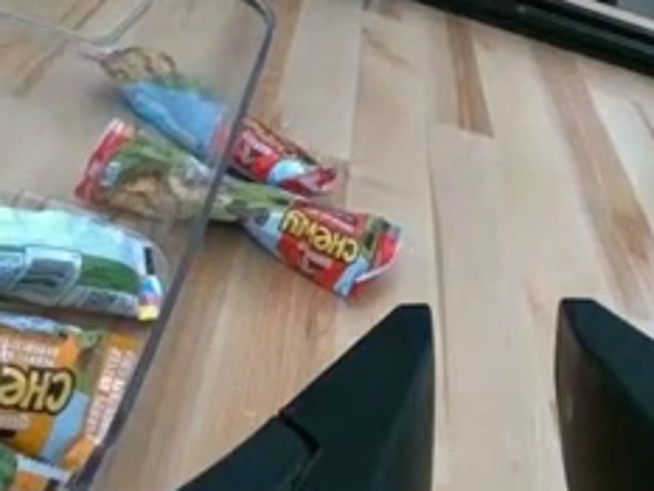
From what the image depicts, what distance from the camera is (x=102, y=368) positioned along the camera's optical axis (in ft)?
0.864

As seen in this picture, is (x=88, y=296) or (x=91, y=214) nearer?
(x=88, y=296)

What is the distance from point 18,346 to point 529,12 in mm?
601

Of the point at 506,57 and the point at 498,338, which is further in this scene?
the point at 506,57

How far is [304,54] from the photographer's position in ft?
1.932

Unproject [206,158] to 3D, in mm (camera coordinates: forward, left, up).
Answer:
(417, 53, 40)

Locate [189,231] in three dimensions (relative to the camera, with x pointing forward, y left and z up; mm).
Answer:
(378, 55, 6)

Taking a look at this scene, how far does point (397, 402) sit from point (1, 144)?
1.206ft

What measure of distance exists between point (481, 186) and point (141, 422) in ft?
0.860

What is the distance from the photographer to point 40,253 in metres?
0.292

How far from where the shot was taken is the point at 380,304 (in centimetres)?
38.7

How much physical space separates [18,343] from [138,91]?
22.0 cm

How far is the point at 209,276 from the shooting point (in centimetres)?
37.3

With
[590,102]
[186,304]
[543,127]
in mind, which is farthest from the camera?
[590,102]

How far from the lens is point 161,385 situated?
0.317 meters

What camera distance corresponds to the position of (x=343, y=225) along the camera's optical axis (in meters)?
0.380

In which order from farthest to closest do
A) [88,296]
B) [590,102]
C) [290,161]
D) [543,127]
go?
1. [590,102]
2. [543,127]
3. [290,161]
4. [88,296]

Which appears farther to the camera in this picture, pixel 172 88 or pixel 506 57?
pixel 506 57

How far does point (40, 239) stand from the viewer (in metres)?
0.293

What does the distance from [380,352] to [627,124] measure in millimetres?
605

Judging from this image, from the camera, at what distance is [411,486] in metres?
0.077

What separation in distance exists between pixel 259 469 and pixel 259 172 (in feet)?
1.167

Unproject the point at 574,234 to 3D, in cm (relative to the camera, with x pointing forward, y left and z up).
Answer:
(48.6, -13.5, 0.6)
